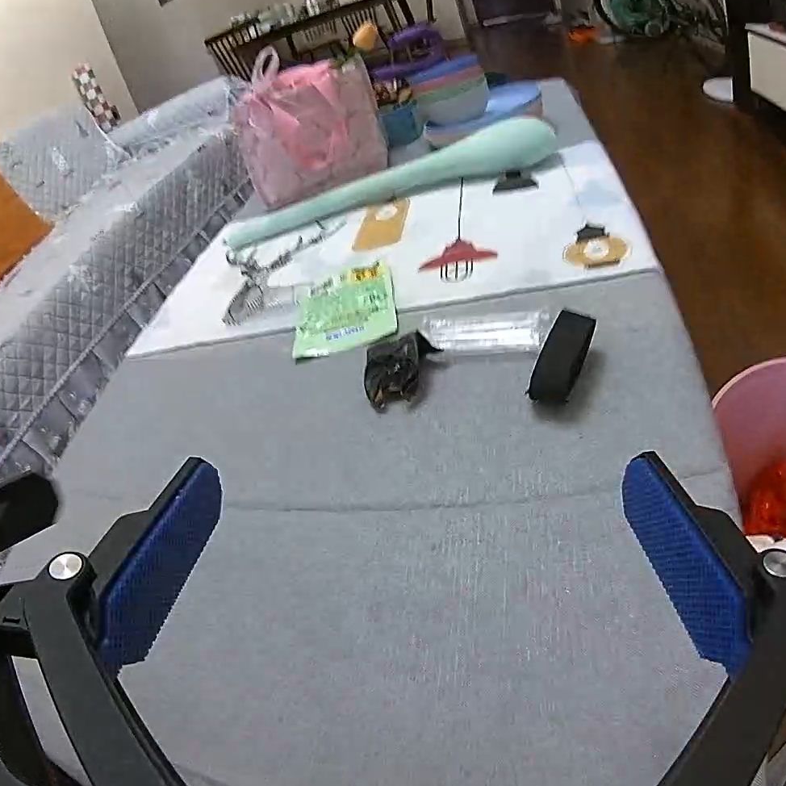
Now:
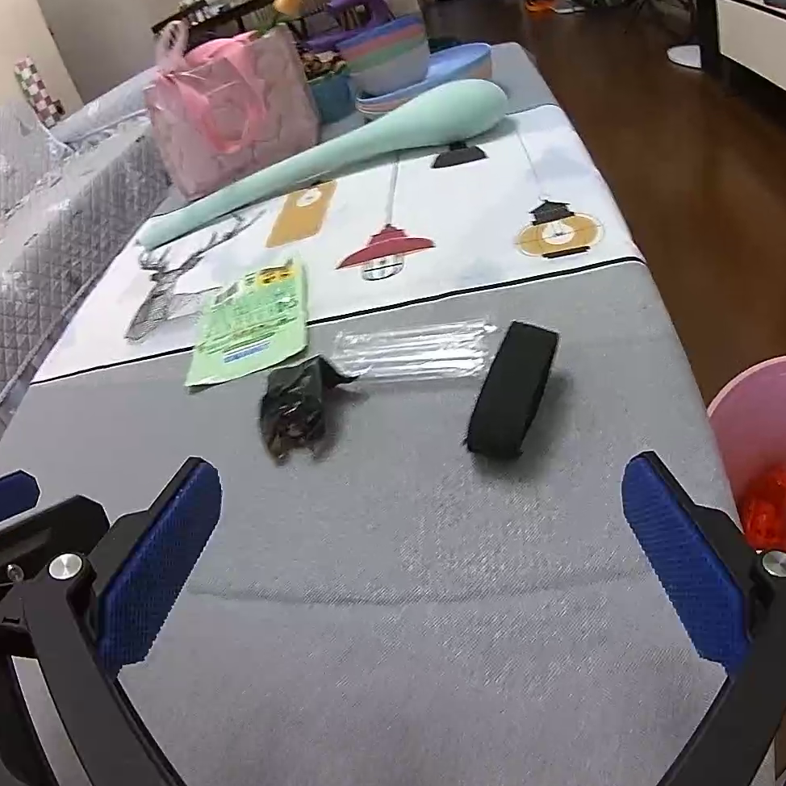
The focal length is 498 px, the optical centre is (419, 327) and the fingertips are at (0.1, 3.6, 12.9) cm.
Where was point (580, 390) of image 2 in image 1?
[612, 364]
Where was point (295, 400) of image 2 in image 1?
[396, 363]
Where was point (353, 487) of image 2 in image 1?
[439, 427]
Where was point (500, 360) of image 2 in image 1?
[552, 337]
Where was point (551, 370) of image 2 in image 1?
[590, 346]
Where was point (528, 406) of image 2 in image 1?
[574, 366]
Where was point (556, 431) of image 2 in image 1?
[594, 390]
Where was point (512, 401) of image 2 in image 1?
[561, 364]
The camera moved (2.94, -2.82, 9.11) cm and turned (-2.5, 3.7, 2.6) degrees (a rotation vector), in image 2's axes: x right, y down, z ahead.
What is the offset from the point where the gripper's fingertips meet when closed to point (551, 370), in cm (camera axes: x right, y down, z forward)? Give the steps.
In image 1: (590, 346)
Lens distortion: small
Corrected for the turn = (590, 346) rotated by (2.5, -3.7, -2.6) degrees = (555, 317)
Parallax in y = 317 - 370 = -53 px
Pixels from centre = 317 - 327 = -10 px
Depth = (focal length · move down - pixels from centre · move ahead) / parallax = (498 · (-2.82) - (-10) · 9.11) / (-53) = (-1404.36 - (-91.1)) / (-53) = -1313.26 / (-53) = 24.8 cm
Right of the camera ≈ 6.7 cm
Down from the camera ≈ 2.2 cm
From the fingertips = (right, down, depth) - fingertips = (6.7, 2.2, 24.8) - (0.1, 3.6, 12.9) = (6.6, -1.4, 11.9) cm
Between the fingers? no
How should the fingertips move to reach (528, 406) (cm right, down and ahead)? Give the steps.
In image 1: (574, 366)
Lens distortion: small
Corrected for the turn = (574, 366) rotated by (2.5, -3.7, -2.6) degrees = (540, 337)
Parallax in y = 337 - 406 = -69 px
Pixels from centre = 337 - 327 = 10 px
Depth = (focal length · move down - pixels from centre · move ahead) / parallax = (498 · (-2.82) - 10 · 9.11) / (-69) = (-1404.36 - 91.1) / (-69) = -1495.46 / (-69) = 21.7 cm
Right of the camera = (x - centre x) · depth / focal length = (528 - 419) · 21.7 / 498 = 4.7 cm
Down from the camera = (y - centre y) · depth / focal length = (406 - 327) · 21.7 / 498 = 3.4 cm
From the fingertips = (right, down, depth) - fingertips = (4.7, 3.4, 21.7) - (0.1, 3.6, 12.9) = (4.6, -0.2, 8.8) cm
Between the fingers? no
